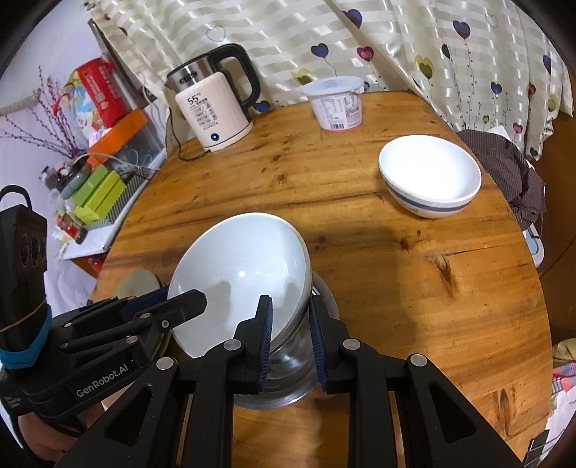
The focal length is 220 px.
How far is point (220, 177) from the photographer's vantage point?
0.400 meters

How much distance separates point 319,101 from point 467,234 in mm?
309

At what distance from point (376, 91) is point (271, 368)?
0.645m

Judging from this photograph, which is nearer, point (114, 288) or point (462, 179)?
point (462, 179)

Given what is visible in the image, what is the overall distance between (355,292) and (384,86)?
0.613 metres

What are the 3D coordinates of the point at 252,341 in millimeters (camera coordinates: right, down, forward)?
(-14, 39, 83)

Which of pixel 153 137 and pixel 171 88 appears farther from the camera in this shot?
pixel 153 137

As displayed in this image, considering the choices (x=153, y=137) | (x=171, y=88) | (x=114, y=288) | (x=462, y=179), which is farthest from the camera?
(x=153, y=137)

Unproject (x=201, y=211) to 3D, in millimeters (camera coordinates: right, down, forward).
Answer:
(-145, -55, 351)

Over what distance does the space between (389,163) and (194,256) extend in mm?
207

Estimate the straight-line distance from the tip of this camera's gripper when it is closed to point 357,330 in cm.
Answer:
8.4

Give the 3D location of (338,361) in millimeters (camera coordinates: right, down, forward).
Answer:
(19, 44, 73)

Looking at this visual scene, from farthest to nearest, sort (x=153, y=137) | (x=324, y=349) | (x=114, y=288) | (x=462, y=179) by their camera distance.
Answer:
(x=153, y=137)
(x=114, y=288)
(x=462, y=179)
(x=324, y=349)

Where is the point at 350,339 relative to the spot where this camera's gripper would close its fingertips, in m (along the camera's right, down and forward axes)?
(0.024, 0.002, -0.049)

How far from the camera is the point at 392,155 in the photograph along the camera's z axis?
206 millimetres

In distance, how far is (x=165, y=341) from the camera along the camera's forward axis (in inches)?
8.25

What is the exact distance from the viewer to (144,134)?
2.080 feet

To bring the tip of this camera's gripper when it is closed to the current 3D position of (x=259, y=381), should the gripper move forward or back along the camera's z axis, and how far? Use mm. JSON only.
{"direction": "back", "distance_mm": 63}

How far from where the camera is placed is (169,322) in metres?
0.119

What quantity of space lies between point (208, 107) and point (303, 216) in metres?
0.354

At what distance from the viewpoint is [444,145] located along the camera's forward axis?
0.612 feet

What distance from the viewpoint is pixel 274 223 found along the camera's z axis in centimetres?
15.8

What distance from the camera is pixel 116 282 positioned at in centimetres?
33.6

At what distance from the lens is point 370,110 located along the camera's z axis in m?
0.393

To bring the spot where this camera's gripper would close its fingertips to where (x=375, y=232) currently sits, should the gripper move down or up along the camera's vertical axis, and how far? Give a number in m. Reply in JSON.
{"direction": "up", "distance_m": 0.049}

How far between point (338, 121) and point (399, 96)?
25.2cm
